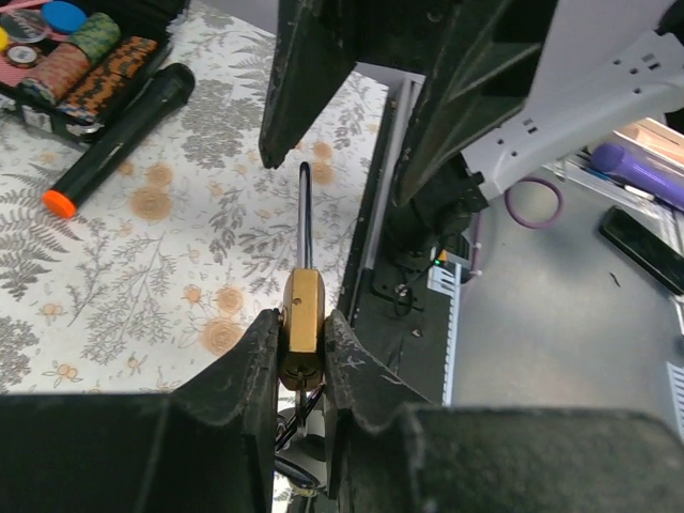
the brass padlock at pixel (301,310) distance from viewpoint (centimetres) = 12.5
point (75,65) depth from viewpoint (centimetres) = 49.5
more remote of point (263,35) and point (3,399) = point (263,35)
